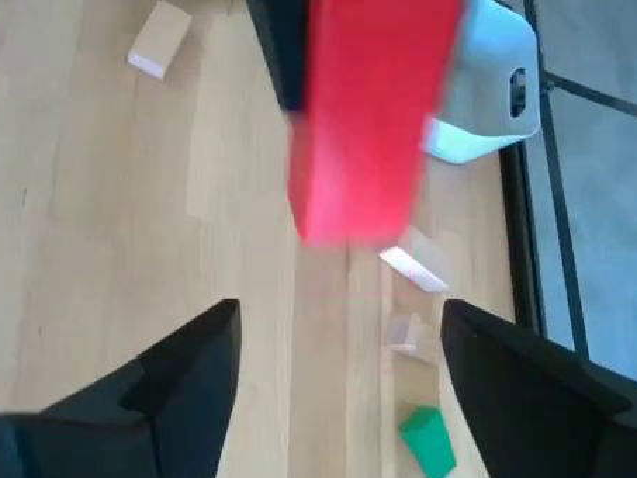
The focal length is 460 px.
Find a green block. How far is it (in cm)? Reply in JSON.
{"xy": [423, 429], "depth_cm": 36.3}
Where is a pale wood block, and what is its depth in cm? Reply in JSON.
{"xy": [163, 30], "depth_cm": 38.0}
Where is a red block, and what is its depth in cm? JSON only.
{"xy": [383, 41], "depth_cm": 9.8}
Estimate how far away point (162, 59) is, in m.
0.37
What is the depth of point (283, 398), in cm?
34.6
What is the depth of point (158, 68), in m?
0.37
